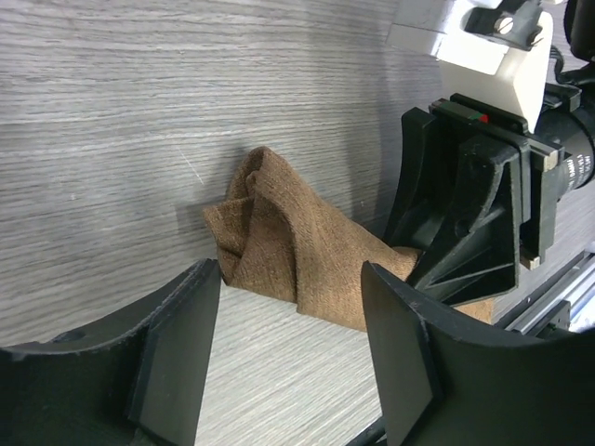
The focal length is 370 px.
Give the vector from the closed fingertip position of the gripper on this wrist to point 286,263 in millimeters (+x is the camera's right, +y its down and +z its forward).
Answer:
(-2, -1, 18)

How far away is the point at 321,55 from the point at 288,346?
0.167 metres

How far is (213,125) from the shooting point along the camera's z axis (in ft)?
0.551

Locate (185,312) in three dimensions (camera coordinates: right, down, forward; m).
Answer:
(-0.031, 0.024, 0.101)

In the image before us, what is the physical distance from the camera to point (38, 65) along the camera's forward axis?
12.6 centimetres

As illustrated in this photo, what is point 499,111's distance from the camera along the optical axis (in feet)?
0.571

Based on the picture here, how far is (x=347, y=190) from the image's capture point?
0.228m

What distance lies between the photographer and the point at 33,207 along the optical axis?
0.130 m

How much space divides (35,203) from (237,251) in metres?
0.081

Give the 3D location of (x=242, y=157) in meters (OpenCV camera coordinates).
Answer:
(-0.028, -0.033, 0.179)

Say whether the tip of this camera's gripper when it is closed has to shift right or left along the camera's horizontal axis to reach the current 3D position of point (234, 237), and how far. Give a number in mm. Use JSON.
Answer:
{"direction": "left", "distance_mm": 27}

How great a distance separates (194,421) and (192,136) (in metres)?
0.114

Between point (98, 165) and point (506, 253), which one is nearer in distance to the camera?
point (98, 165)

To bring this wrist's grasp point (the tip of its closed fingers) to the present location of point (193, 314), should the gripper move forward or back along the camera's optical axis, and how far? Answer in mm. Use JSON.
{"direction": "back", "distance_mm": 40}

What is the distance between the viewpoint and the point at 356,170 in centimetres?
23.1

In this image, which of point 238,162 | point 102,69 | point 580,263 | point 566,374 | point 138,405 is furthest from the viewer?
point 580,263

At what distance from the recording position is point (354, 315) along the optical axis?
0.607 ft

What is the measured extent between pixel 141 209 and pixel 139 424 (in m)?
0.099

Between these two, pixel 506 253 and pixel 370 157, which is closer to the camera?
pixel 506 253

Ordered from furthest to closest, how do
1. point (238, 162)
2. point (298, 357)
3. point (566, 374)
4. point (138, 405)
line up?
point (298, 357)
point (238, 162)
point (138, 405)
point (566, 374)

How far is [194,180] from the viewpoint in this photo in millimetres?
166

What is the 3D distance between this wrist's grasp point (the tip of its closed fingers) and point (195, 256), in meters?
0.050

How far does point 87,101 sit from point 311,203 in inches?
3.97

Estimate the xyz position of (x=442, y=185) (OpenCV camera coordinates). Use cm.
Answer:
(8.7, -2.4, 21.8)

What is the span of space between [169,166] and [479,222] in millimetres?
147

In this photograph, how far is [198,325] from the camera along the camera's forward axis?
0.114 m
